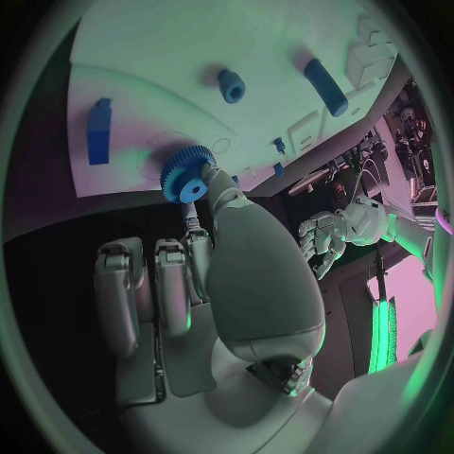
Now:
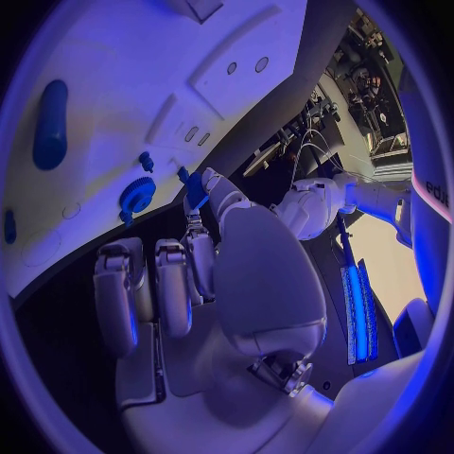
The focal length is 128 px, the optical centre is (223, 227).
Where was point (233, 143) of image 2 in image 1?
[308, 158]
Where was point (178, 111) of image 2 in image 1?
[313, 122]
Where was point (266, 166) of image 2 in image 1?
[310, 190]
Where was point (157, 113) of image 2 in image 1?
[305, 116]
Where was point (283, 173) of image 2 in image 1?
[325, 201]
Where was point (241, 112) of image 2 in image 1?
[329, 136]
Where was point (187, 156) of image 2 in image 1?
[288, 155]
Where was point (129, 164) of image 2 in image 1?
[270, 139]
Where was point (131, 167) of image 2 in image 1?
[268, 143]
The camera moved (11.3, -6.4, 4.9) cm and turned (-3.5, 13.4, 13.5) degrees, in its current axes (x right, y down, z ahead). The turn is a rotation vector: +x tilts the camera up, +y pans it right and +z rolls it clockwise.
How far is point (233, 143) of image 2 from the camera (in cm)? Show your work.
Same point in image 1: (308, 158)
Lens distortion: too large to triangulate
Depth ≈ 32.0 cm
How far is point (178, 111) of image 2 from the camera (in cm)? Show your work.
Same point in image 1: (313, 122)
Lens distortion: too large to triangulate
Depth ≈ 10.5 cm
